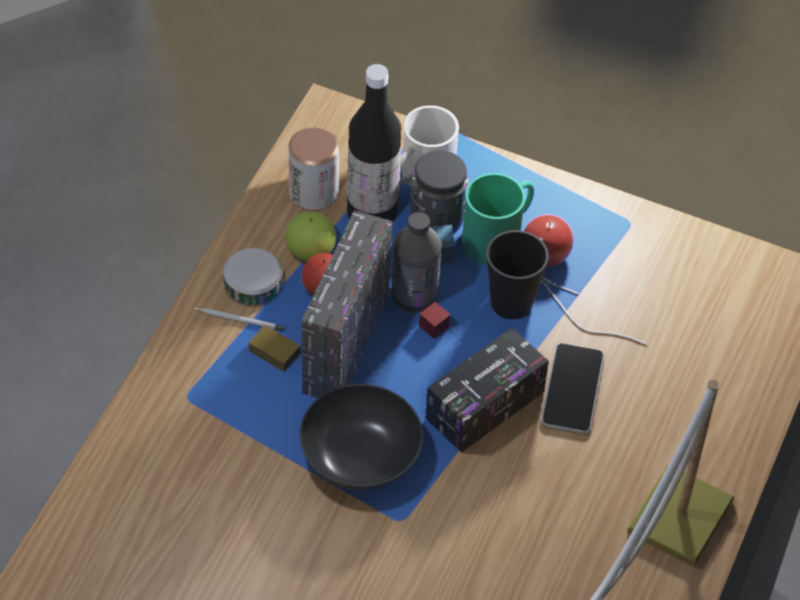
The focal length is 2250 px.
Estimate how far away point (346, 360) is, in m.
3.091
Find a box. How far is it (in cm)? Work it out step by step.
Position in the image: (486, 389)
Opposite edges: (435, 426), (538, 351)
Apparent size = √((538 - 435)² + (426 - 351)²) = 127 px
Real size ≈ 17.7 cm
Distance from the camera = focal length · real size / apparent size = 2250 · 17.7 / 127 = 313.6 cm
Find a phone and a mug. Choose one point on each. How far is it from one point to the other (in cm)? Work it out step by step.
Phone: pixel (572, 388), depth ≈ 316.0 cm
Mug: pixel (492, 211), depth ≈ 332.9 cm
Offset in the image plane ≈ 27.6 cm
Depth offset = 332.9 - 316.0 = 16.9 cm
Straight-line distance = √(offset in the image plane² + depth offset²) = √(27.6² + 16.9²) = 32.4 cm
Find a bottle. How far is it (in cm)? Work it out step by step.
Position in the image: (374, 152)
Opposite edges: (348, 141), (400, 144)
Apparent size = √((400 - 348)² + (144 - 141)²) = 52 px
Real size ≈ 7.4 cm
Distance from the camera = focal length · real size / apparent size = 2250 · 7.4 / 52 = 320.2 cm
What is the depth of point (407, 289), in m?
3.200
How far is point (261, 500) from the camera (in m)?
3.041
